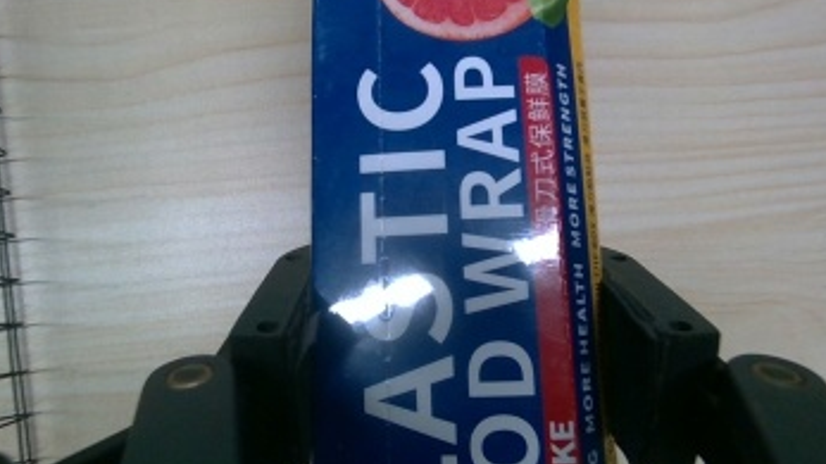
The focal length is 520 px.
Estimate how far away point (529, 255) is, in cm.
8.2
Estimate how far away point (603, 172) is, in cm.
18.2
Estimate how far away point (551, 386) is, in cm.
7.9
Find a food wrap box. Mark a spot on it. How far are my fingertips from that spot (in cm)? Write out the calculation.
Where the fingertips would meet: pixel (446, 284), depth ≈ 11.4 cm
Food wrap box: pixel (462, 446), depth ≈ 7.7 cm
Forward = object depth - fingertip depth = 7.7 - 11.4 = -3.7 cm
Right of the fingertips ≈ -0.1 cm
Down from the fingertips ≈ 2.2 cm
Straight-line distance = sqrt(forward^2 + right^2 + down^2) = sqrt((-3.7)^2 + (-0.1)^2 + 2.2^2) = 4.3 cm
